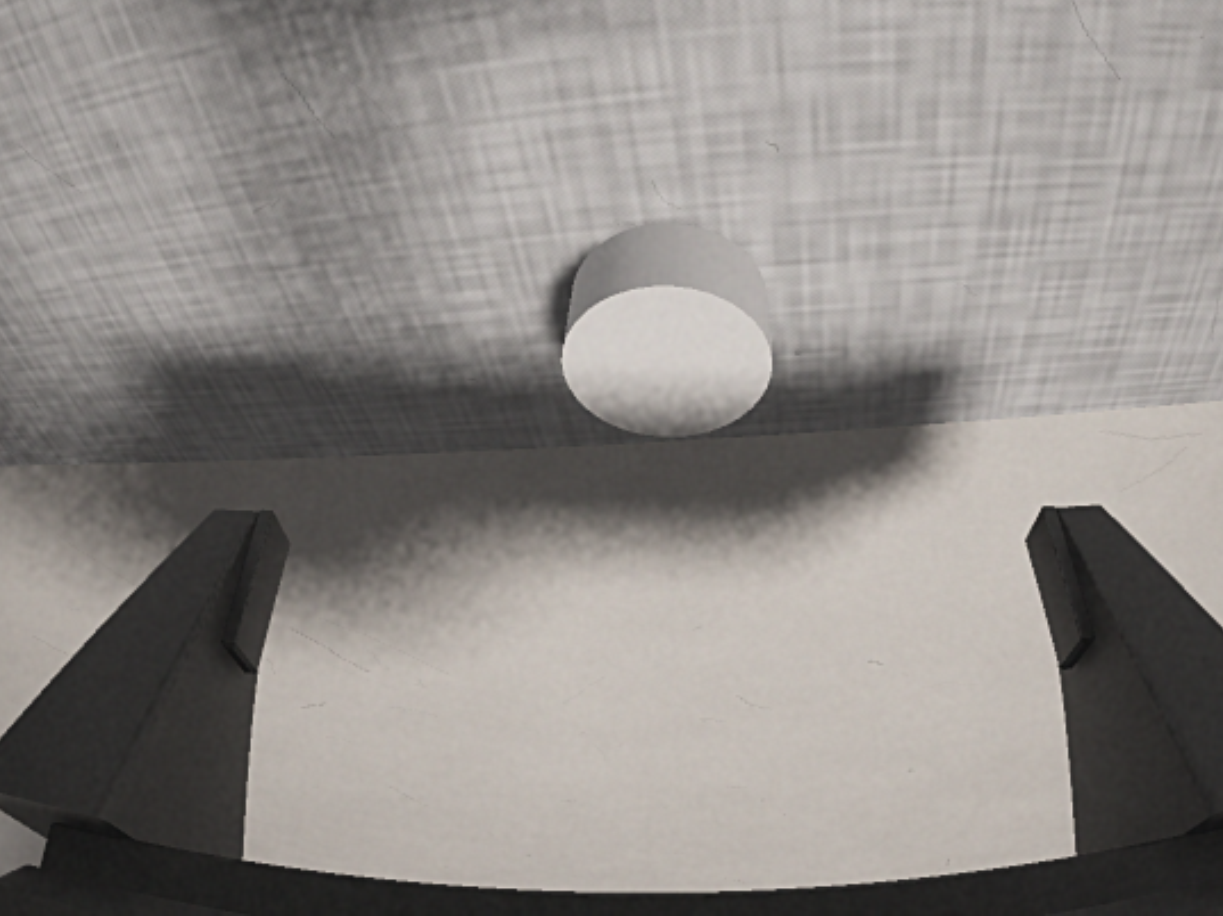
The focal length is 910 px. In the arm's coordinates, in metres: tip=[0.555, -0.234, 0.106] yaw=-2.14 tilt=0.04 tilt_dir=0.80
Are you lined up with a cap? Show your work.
Cap: at (668, 331)
Spot straight below the gripper: (664, 393)
Offset right in the image: about 0.001 m
Offset up in the image: about 0.012 m
Image right, in the arm's axes = (cos(yaw), sin(yaw)) = (cos(-2.14), sin(-2.14)) = (-0.539, -0.842)
Image up, in the arm's axes = (-sin(yaw), cos(yaw)) = (0.842, -0.539)
Move = offset right * image right + offset up * image up = 0.001 * (-0.539, -0.842) + 0.012 * (0.842, -0.539) = (0.010, -0.007) m
New position = tip + move = (0.555, -0.234) + (0.010, -0.007) = (0.565, -0.241) m
Length of the move = sqrt(0.010^2 + (-0.007)^2) = 0.012 m
Lined up (within 0.02 m)? 0.012 < 0.02, so yes
